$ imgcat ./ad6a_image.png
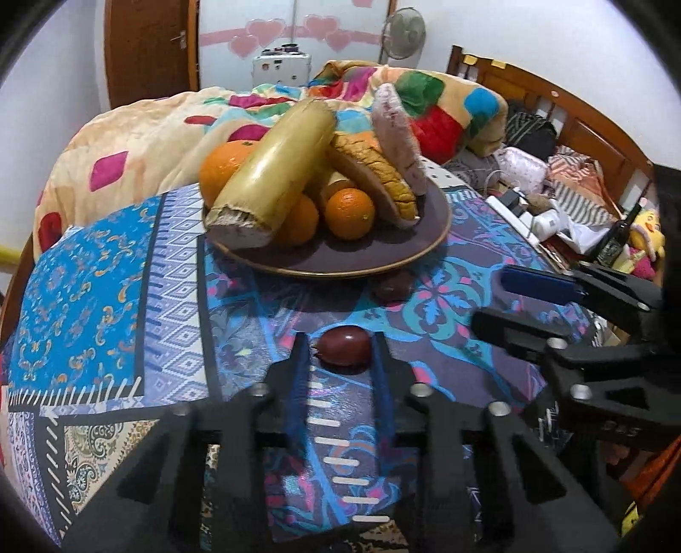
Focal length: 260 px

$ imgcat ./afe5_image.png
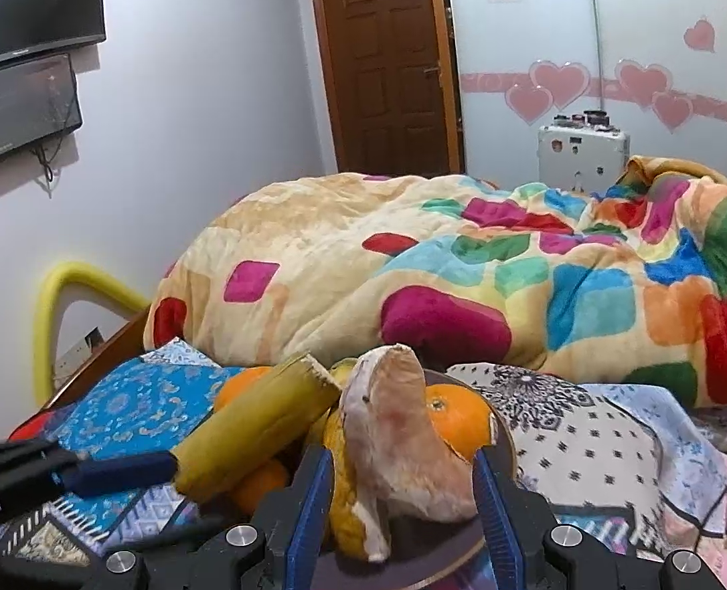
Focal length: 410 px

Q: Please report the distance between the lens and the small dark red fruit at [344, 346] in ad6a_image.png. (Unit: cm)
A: around 12 cm
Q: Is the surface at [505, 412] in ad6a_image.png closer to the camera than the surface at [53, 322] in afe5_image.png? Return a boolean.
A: true
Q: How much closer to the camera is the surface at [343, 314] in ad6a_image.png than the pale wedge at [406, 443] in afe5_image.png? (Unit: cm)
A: 3 cm
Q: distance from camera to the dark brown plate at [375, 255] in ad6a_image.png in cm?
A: around 16 cm
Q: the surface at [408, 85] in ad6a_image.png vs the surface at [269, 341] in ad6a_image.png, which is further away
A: the surface at [408, 85] in ad6a_image.png
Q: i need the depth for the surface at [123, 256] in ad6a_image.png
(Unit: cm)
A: around 16 cm
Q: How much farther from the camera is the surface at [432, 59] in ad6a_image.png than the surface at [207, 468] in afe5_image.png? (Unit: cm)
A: 106 cm
